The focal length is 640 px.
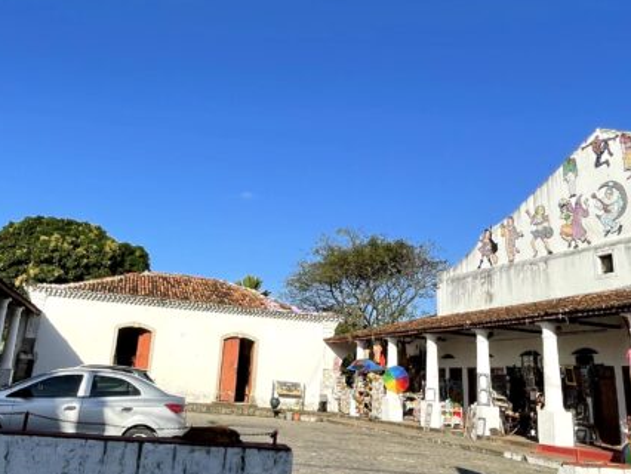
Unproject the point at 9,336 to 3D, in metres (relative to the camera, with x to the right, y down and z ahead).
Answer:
(-10.97, 3.51, 22.43)

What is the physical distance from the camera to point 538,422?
17696 mm

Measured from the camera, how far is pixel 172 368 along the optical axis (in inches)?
1030

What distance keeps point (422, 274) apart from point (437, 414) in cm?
1655

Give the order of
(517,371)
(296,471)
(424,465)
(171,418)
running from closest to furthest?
(171,418)
(296,471)
(424,465)
(517,371)

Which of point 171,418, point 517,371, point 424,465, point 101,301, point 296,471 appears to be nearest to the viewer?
point 171,418

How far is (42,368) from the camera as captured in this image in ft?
81.2

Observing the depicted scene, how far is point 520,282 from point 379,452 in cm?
1062

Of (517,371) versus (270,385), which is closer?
(517,371)

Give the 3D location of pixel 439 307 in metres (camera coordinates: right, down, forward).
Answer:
(5.10, 2.86, 27.75)

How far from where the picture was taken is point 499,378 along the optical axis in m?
21.5

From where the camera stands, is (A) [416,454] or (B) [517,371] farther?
(B) [517,371]

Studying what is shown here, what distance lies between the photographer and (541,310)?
16.9 metres

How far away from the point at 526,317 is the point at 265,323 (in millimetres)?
13421

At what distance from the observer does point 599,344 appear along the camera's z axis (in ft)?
58.9

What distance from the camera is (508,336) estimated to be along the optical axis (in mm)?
21086

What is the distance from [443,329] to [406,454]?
563 cm

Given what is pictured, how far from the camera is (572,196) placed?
2220cm

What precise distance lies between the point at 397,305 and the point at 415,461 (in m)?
23.1

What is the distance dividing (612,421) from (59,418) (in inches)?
558

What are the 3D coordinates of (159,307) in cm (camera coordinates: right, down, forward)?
(-654, 282, 2621)

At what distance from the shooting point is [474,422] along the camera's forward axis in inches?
763

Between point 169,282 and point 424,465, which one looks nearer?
point 424,465
